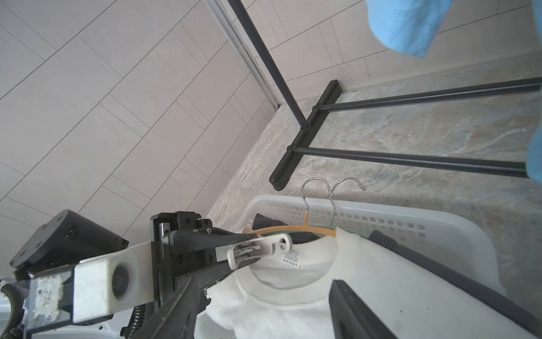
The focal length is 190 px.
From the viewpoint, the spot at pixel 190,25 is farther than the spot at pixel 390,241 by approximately 41 centimetres.
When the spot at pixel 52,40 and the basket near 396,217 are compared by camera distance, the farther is the spot at pixel 52,40.
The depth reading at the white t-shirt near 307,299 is 23 centimetres.
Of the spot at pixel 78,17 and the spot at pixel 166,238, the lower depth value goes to the spot at pixel 166,238.
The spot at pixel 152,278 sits 17 centimetres from the camera.
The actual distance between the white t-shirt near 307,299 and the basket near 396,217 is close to 15 centimetres.
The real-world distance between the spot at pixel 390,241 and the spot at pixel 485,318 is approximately 8 centimetres.
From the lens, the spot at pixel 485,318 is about 14 centimetres away.
